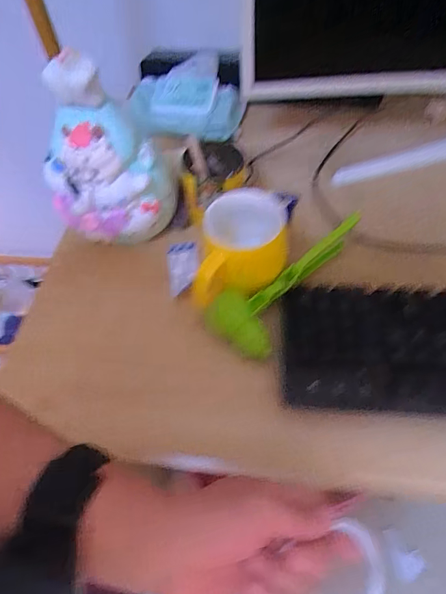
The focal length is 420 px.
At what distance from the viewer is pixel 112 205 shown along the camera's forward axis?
443 mm

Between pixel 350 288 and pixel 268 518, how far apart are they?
9.80 inches

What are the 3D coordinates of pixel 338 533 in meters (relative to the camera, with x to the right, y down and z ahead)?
(0.075, 0.154, 0.271)

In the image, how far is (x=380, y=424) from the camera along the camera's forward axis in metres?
0.369

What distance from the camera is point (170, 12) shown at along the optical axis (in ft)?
1.662

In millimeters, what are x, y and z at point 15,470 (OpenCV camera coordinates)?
(-138, 116, 278)

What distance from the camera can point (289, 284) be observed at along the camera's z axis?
1.399ft

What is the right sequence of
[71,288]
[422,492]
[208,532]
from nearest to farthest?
1. [208,532]
2. [422,492]
3. [71,288]

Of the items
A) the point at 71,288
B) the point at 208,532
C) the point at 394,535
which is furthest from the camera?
the point at 394,535

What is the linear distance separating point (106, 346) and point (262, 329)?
16.3 centimetres

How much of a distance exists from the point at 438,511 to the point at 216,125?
36.99 inches

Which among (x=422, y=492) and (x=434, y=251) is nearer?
(x=422, y=492)

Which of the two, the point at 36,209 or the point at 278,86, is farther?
the point at 36,209

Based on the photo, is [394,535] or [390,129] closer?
[390,129]

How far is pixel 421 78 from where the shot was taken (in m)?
0.495

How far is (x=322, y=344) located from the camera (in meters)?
0.378

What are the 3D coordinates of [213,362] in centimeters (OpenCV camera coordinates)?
(-0.9, 6.5, 41.2)

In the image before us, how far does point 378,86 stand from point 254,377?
0.375 metres

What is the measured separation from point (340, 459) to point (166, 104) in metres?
0.546

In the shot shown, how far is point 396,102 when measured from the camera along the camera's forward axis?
62.3cm

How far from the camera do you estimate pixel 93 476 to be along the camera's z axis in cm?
25.9

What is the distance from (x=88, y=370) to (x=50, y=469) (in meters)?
0.176

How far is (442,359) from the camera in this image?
0.360 metres
